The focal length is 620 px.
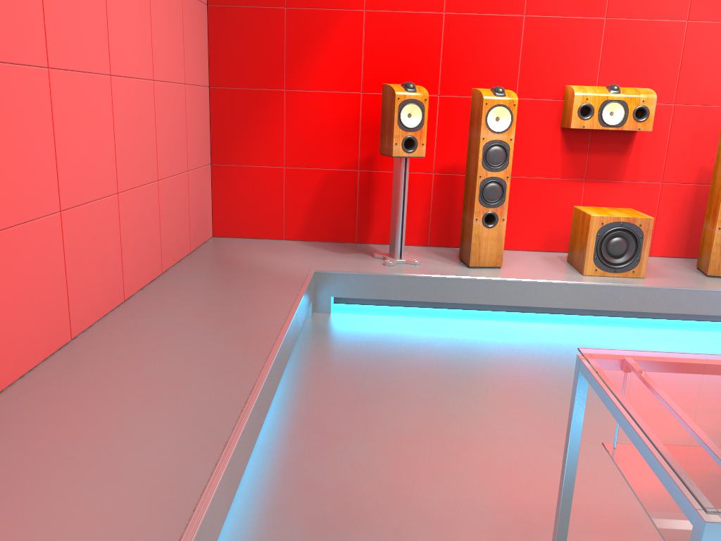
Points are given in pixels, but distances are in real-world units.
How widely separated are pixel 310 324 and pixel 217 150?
1507 millimetres

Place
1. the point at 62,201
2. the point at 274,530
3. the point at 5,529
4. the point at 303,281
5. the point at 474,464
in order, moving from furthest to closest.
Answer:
1. the point at 303,281
2. the point at 62,201
3. the point at 474,464
4. the point at 274,530
5. the point at 5,529

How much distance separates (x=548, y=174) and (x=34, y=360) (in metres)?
3.23

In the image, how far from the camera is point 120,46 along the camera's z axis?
8.90 feet

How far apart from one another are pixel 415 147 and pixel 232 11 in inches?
59.6

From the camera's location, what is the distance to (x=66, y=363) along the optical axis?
220cm

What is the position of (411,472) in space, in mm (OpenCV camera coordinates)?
(169, 667, 2064)

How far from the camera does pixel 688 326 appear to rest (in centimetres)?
362

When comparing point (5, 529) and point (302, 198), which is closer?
point (5, 529)

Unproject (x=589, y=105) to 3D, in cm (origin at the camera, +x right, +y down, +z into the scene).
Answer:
(139, -100, 379)

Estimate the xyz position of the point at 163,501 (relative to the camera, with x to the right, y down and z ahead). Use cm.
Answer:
(-46, 54, 146)

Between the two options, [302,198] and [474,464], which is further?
[302,198]

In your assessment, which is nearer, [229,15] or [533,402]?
[533,402]

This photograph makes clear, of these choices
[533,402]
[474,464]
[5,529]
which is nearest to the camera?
[5,529]

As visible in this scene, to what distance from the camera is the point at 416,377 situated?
2796 millimetres

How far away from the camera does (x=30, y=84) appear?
2050 mm

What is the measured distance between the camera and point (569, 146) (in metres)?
4.08

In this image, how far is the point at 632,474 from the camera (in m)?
1.23

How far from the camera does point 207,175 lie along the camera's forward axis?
414 cm

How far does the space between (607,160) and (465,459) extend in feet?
8.83

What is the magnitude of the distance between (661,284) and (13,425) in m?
3.24

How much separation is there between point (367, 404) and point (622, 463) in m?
1.36

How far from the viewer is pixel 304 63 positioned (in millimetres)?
4024
